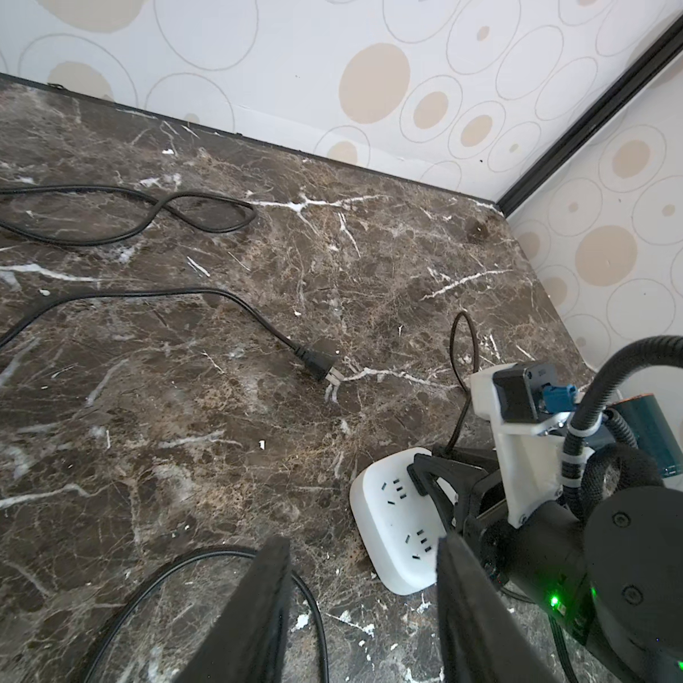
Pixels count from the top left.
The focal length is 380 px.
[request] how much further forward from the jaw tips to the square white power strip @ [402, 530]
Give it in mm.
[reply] 150
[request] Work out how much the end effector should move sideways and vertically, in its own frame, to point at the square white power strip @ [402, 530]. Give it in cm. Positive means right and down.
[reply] (+3.3, +18.1)
